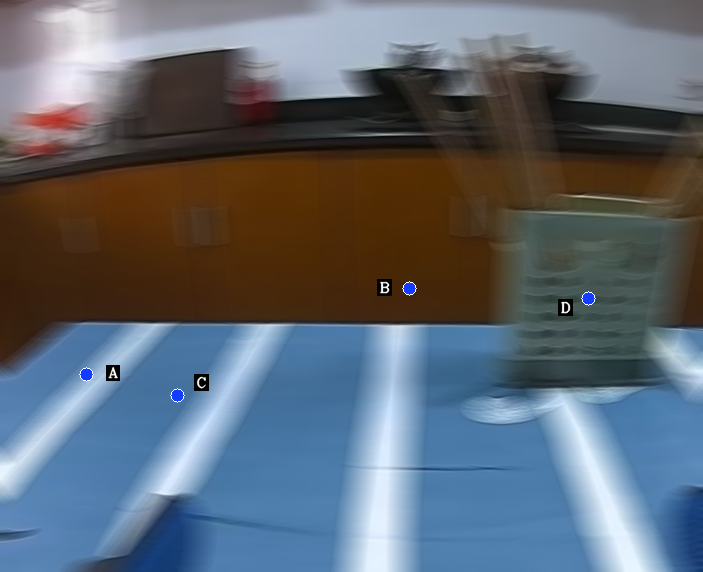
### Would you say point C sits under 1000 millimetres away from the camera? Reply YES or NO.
YES

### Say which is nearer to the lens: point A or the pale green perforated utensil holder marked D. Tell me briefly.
The pale green perforated utensil holder marked D, I think.

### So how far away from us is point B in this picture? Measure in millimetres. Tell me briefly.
1605 millimetres, roughly.

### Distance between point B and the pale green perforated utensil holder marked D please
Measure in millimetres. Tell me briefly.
About 1194 millimetres apart.

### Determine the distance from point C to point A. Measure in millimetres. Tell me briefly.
The distance is about 114 millimetres.

